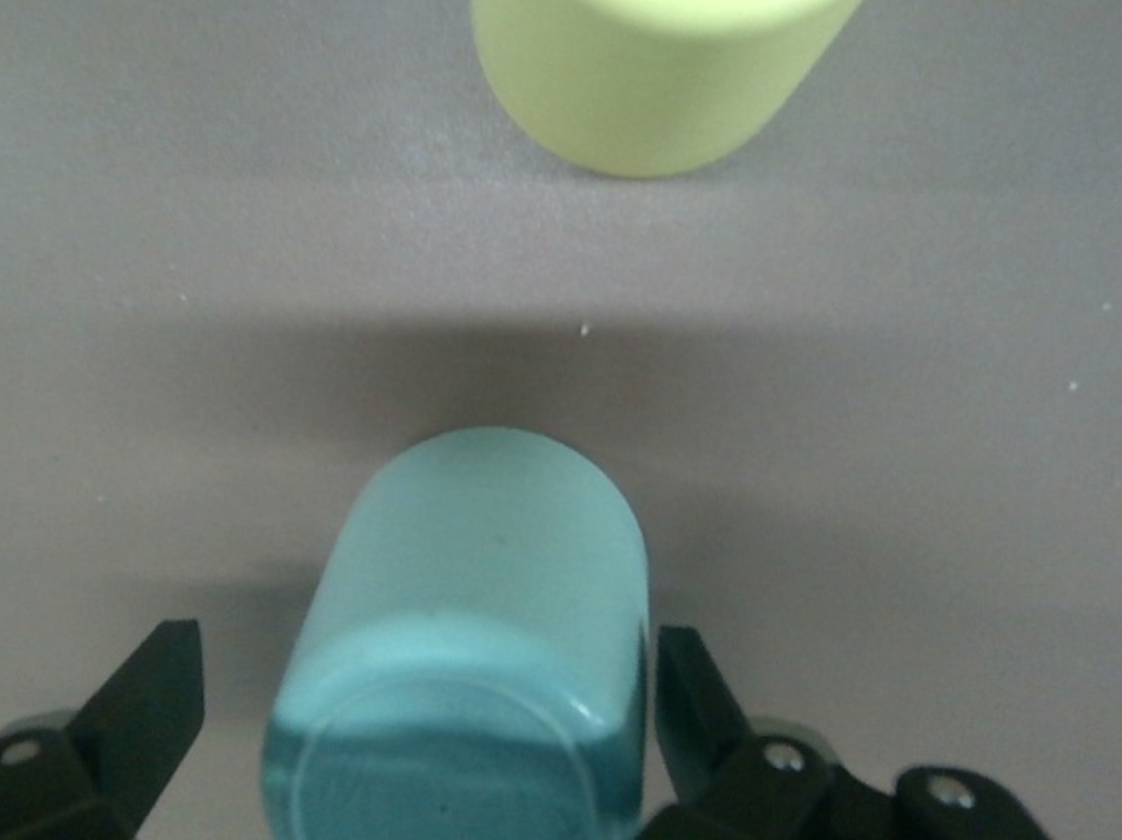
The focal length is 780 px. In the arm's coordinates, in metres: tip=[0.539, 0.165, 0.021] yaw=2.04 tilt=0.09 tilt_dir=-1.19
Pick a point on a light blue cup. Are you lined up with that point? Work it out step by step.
Light blue cup: at (458, 701)
Going straight down, the gripper lands at: (437, 645)
Offset right in the picture: about 0.012 m
Offset up in the picture: about 0.021 m (as if seen from straight overhead; perspective puts the point's pixel below the landing spot)
Picture right, in the arm's axes = (cos(yaw), sin(yaw)) = (cos(2.04), sin(2.04)) = (-0.452, 0.892)
Picture up, in the arm's axes = (-sin(yaw), cos(yaw)) = (-0.892, -0.452)
Move = offset right * picture right + offset up * picture up = 0.012 * (-0.452, 0.892) + 0.021 * (-0.892, -0.452) = (-0.024, 0.001) m
New position = tip + move = (0.539, 0.165) + (-0.024, 0.001) = (0.515, 0.166) m
Length of the move = sqrt((-0.024)^2 + 0.001^2) = 0.024 m
Lined up (within 0.02 m)? 0.024 >= 0.02, so no
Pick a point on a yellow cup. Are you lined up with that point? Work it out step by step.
Yellow cup: at (653, 16)
Going straight down, the gripper lands at: (437, 645)
Offset right in the picture: about 0.037 m
Offset up in the picture: about 0.109 m
Picture right, in the arm's axes = (cos(yaw), sin(yaw)) = (cos(2.04), sin(2.04)) = (-0.452, 0.892)
Picture up, in the arm's axes = (-sin(yaw), cos(yaw)) = (-0.892, -0.452)
Move = offset right * picture right + offset up * picture up = 0.037 * (-0.452, 0.892) + 0.109 * (-0.892, -0.452) = (-0.114, -0.016) m
New position = tip + move = (0.539, 0.165) + (-0.114, -0.016) = (0.425, 0.149) m
Length of the move = sqrt((-0.114)^2 + (-0.016)^2) = 0.115 m
Lined up (within 0.02 m)? 0.115 >= 0.02, so no
